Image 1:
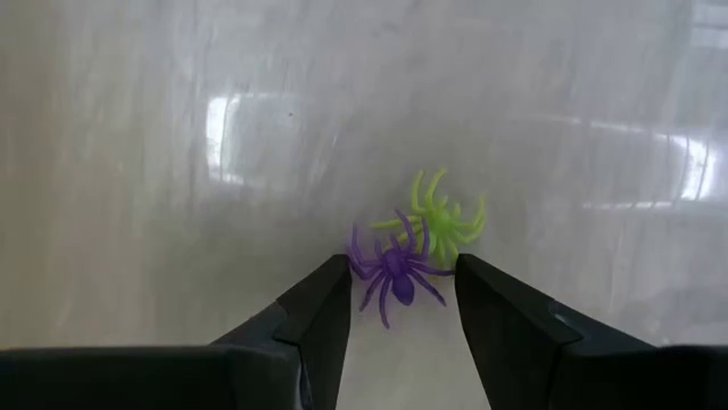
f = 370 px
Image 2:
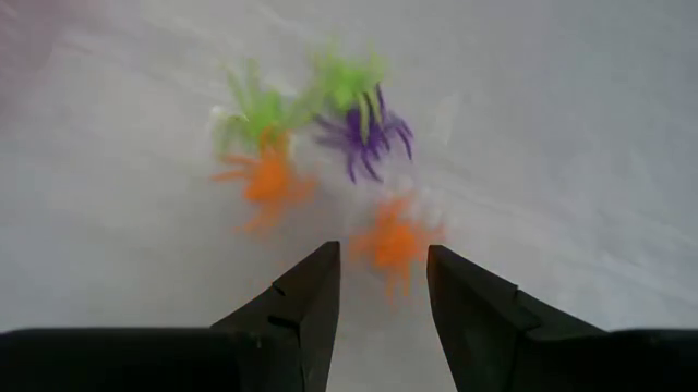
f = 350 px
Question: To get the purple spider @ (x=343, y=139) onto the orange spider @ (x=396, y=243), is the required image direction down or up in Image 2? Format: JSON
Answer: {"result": "down"}

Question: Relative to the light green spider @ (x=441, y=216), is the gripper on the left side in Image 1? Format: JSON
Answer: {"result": true}

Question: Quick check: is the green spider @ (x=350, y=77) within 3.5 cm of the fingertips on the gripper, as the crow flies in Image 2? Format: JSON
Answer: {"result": false}

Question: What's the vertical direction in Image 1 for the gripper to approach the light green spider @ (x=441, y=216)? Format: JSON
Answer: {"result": "up"}

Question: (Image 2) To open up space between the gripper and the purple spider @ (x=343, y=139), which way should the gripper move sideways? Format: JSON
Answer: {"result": "right"}

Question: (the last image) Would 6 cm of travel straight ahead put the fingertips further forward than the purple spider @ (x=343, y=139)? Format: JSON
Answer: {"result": true}

